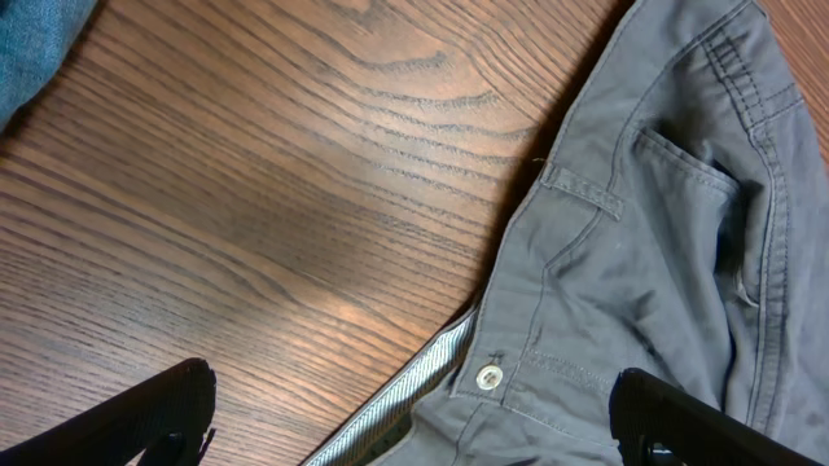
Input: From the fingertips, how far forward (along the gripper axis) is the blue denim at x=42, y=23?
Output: 0.075 m.
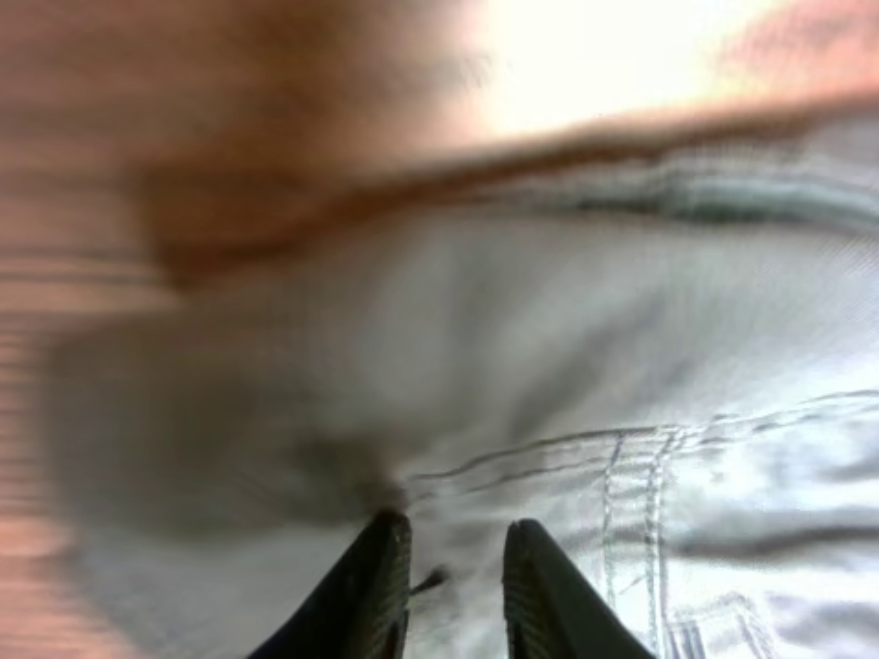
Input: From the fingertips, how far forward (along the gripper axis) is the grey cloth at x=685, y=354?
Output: 0.030 m.
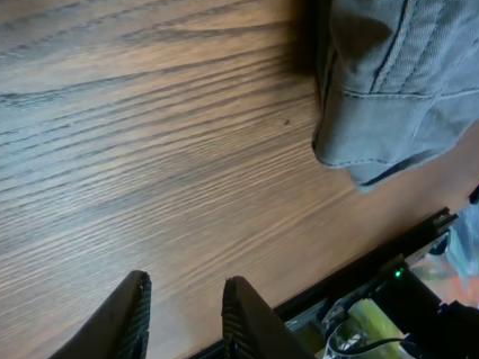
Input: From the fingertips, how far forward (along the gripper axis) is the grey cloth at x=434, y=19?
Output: 0.054 m.
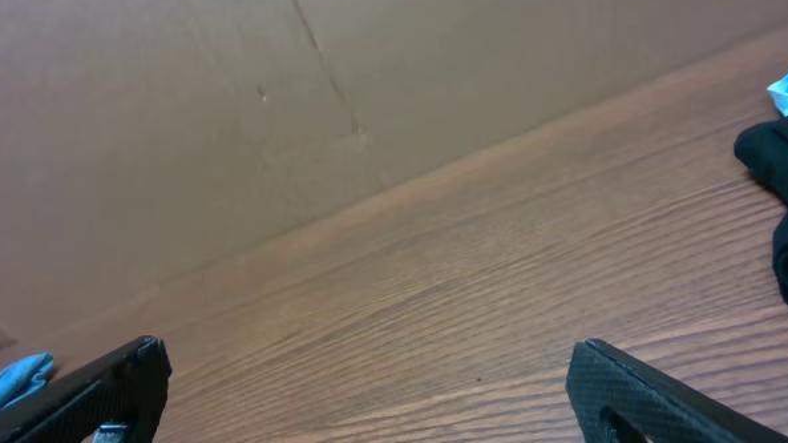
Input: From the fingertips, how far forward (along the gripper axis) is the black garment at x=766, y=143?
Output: 0.239 m.
